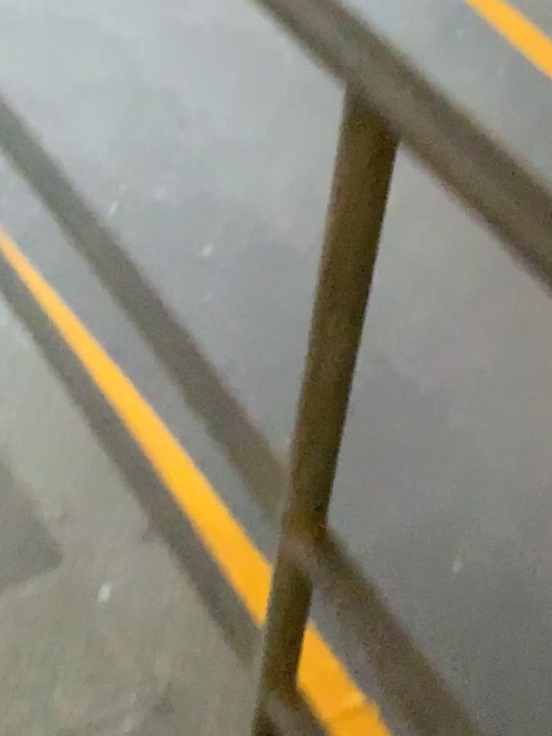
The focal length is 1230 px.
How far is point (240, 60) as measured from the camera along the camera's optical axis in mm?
4985

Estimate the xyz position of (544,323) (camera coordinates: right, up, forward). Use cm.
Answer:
(83, 14, 380)

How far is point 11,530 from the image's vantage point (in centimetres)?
172

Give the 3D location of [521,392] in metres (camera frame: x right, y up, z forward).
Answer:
(0.71, -0.07, 3.51)

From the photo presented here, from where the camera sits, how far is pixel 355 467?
3310mm

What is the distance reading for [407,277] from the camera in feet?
13.3

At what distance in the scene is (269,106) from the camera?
15.2 ft

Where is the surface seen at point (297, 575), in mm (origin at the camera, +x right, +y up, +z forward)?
(19, -186, 1098)

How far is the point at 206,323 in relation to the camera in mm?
3428

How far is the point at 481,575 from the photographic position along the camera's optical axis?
3017mm

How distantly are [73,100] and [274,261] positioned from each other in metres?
1.25

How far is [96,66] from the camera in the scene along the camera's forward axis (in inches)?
190

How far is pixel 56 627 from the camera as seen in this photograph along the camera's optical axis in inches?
63.0
